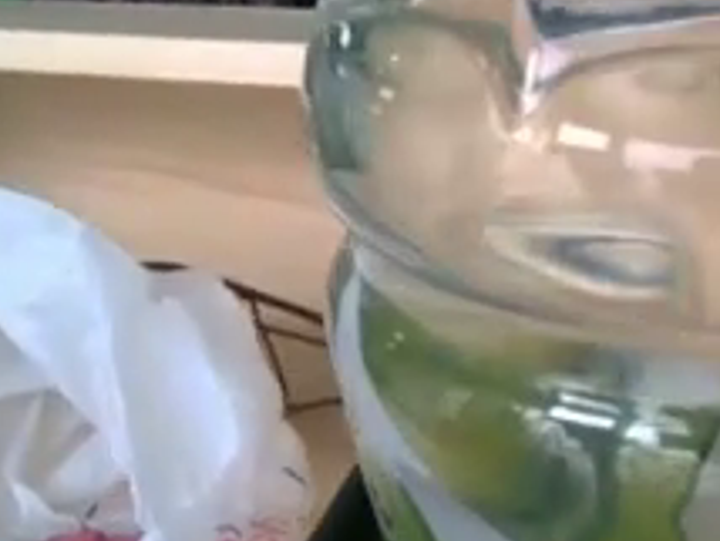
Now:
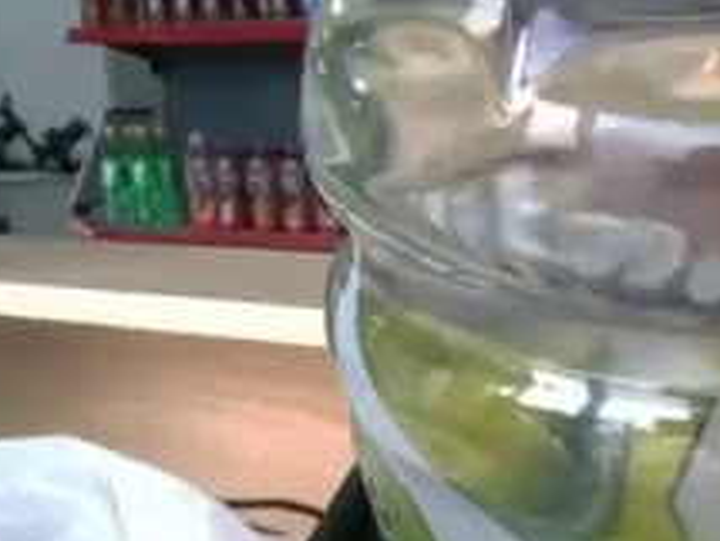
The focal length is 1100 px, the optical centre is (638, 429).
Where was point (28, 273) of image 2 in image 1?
out of view
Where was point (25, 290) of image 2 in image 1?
out of view
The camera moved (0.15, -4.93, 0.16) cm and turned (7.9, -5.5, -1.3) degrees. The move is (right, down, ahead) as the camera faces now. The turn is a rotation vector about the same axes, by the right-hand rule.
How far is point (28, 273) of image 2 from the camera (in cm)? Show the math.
Match in image 1: out of view, so can't triangulate
Depth by eye ≈ 59.9 cm
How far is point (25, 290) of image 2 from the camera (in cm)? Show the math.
Match in image 1: out of view, so can't triangulate
Depth by eye ≈ 57.5 cm
